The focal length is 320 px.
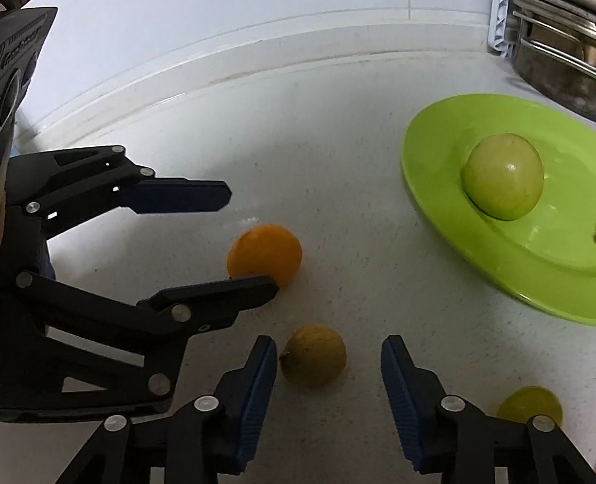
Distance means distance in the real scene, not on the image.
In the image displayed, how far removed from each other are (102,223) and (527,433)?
11.64 inches

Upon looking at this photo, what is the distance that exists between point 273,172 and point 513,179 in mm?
160

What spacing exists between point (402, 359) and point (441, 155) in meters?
0.15

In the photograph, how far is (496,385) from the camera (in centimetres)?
11.1

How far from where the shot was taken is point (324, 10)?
0.33 meters

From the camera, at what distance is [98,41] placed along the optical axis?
11.84 inches

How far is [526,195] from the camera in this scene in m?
0.14

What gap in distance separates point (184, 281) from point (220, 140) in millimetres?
147

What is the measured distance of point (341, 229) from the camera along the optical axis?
18.4cm

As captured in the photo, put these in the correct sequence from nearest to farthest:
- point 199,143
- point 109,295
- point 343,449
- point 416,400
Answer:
point 416,400
point 343,449
point 109,295
point 199,143

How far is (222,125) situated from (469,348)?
277mm

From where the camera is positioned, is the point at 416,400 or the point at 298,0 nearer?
the point at 416,400

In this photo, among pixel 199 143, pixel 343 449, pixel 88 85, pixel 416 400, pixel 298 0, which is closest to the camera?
pixel 416 400

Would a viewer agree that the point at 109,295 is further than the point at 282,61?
No

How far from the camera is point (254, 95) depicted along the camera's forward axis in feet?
1.06

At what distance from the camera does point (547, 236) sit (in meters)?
0.15

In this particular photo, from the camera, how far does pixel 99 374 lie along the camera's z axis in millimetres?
77

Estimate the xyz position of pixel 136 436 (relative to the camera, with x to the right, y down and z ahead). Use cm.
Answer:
(-4.3, 4.9, 6.3)

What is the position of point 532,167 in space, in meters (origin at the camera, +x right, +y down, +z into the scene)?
(0.126, -0.043, 0.135)

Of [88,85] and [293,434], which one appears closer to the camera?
[293,434]

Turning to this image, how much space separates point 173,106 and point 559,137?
42.2cm

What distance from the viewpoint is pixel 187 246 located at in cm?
19.8

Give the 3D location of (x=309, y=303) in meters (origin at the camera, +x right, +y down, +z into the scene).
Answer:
(0.006, 0.031, 0.157)
